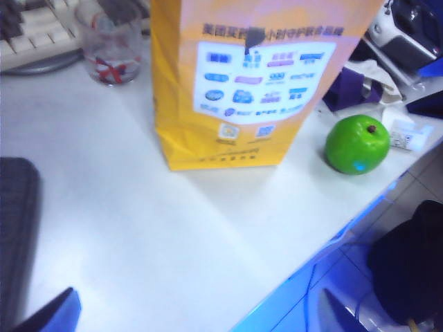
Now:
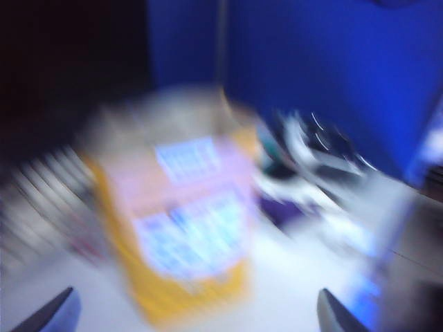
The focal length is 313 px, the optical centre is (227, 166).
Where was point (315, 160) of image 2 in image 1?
[393, 30]
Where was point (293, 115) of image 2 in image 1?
out of view
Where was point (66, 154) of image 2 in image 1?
out of view
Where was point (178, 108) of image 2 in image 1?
out of view
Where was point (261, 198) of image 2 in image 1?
hidden
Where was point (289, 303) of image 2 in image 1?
[324, 181]
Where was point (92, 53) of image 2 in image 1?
out of view
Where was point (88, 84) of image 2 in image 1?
out of view
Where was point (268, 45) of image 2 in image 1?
out of view
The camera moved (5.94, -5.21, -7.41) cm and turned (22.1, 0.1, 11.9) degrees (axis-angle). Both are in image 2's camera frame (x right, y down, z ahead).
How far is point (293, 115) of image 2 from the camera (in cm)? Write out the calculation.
In image 1: out of view, so can't triangulate
Estimated depth ~ 81.3 cm
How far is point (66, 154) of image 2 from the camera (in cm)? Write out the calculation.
In image 1: out of view, so can't triangulate
Estimated depth ~ 63.8 cm
